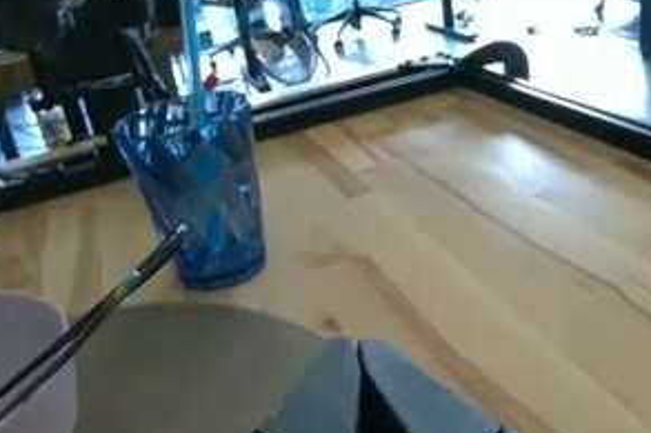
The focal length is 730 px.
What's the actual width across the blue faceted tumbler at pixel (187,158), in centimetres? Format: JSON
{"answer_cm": 7.2}

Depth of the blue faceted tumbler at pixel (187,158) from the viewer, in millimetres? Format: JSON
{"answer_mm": 434}

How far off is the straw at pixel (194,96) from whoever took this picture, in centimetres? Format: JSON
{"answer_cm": 46.5}

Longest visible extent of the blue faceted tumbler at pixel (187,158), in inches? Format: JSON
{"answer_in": 5.0}

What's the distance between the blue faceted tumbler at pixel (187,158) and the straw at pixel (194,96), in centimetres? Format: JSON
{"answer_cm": 5.4}

